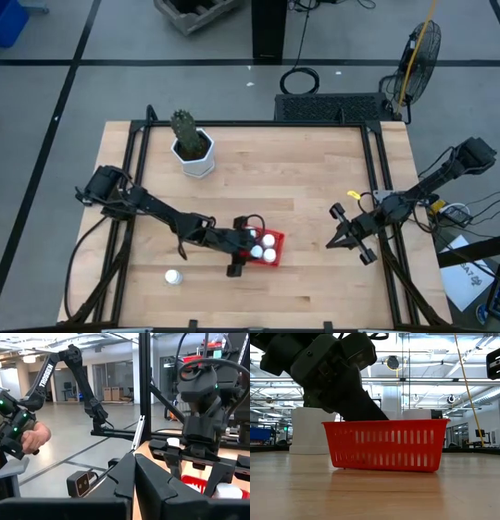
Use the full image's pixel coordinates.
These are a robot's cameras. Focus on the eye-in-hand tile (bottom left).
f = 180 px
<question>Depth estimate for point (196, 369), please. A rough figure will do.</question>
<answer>352mm</answer>
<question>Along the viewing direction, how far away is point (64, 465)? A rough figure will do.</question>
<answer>2483mm</answer>
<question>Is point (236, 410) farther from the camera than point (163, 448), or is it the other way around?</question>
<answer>point (236, 410)</answer>
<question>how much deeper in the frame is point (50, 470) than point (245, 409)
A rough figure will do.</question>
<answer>1745mm</answer>
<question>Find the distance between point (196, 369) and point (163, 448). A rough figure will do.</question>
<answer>162mm</answer>
